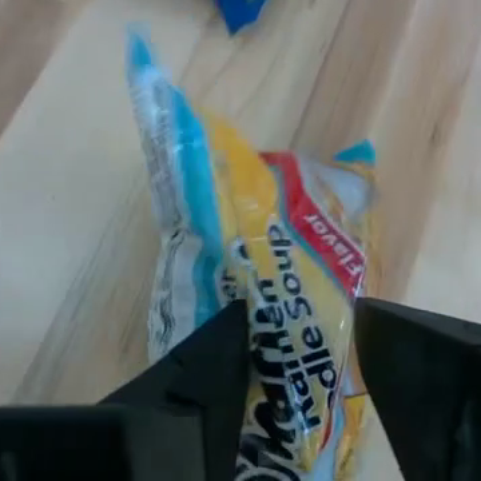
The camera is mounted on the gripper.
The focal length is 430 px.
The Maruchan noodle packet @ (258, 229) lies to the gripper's left.
